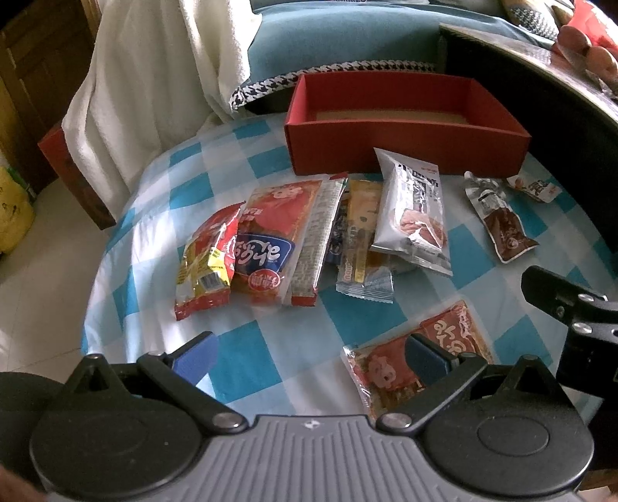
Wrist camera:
How far is the surface at (269, 287) from where the picture was taken? Report lengths in cm.

21.6

I'd like the distance from the camera to the surface at (281, 111). Report lengths in cm.

43.2

What's the depth to the surface at (153, 201)? Report lengths in cm.

32.9

Seen from the camera, which is farther off, the surface at (328, 377) or the surface at (153, 283)?

surface at (153, 283)

What's the z-distance of the surface at (245, 199) from the camera? Report lengths in cm.

30.8

How far off is the surface at (146, 245) from whoever took this picture? Report lengths in cm.

28.7

